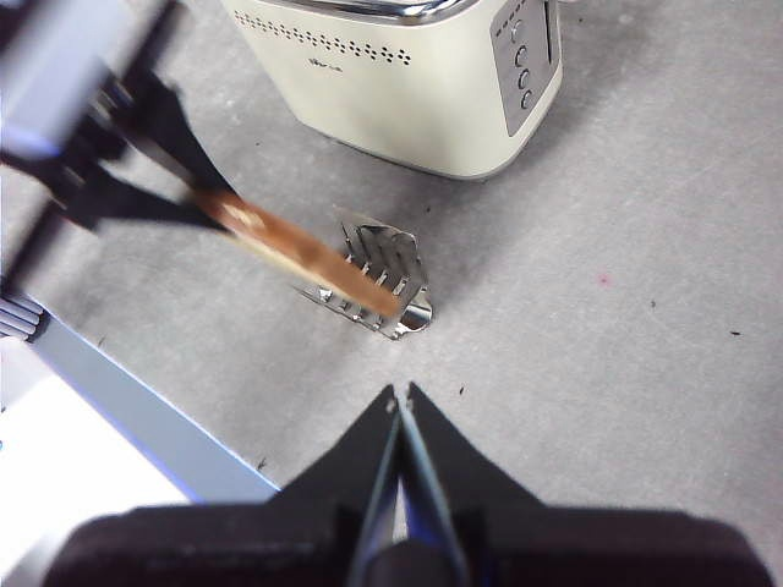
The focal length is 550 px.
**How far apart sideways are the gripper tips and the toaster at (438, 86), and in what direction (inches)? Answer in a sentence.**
The side offset from the fingertips to the toaster at (438, 86) works out to 1.0 inches to the right.

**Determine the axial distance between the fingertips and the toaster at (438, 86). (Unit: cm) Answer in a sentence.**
Depth-wise, along the approach, the toaster at (438, 86) lies in front of the fingers by 28.7 centimeters.

